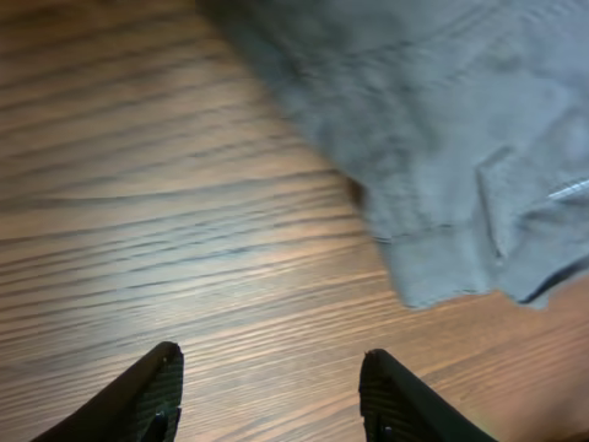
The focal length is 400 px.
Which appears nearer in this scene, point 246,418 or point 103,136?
point 103,136

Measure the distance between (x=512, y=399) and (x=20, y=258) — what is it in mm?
347

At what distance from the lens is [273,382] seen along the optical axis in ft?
0.71

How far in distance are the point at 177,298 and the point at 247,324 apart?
1.50 inches

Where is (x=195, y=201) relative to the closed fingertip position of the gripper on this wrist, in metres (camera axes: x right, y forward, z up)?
(-0.031, 0.053, 0.041)

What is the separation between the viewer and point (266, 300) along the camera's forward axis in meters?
0.18

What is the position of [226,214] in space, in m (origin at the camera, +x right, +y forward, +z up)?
(-0.027, 0.155, 0.003)

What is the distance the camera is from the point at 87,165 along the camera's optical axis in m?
0.13

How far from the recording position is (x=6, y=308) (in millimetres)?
146

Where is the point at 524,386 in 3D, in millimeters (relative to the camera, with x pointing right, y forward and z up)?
(176, 312, -127)

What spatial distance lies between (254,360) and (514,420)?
0.27m

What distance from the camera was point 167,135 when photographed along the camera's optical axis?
0.13m

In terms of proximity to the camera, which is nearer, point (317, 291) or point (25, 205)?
point (25, 205)

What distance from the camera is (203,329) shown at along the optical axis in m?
0.18

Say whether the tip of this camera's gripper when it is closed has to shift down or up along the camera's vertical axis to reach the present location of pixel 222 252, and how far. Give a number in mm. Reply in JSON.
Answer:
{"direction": "up", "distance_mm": 21}

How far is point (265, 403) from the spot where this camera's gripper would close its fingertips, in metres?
0.15

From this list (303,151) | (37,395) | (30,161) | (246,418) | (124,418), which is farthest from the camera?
(246,418)

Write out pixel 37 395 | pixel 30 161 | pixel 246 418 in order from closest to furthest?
pixel 30 161, pixel 37 395, pixel 246 418

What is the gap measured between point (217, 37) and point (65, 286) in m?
0.11

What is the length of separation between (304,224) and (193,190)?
0.162ft

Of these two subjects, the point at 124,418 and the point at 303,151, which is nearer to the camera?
the point at 124,418

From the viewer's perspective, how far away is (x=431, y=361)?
25.4cm

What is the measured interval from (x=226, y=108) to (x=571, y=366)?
0.34 metres

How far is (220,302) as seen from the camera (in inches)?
6.96

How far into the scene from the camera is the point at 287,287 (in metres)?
0.18

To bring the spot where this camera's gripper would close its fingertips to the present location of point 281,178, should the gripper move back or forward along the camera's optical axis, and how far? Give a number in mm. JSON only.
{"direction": "forward", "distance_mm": 59}

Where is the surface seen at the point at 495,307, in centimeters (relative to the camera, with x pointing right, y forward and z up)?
(12.0, 24.4, -5.2)
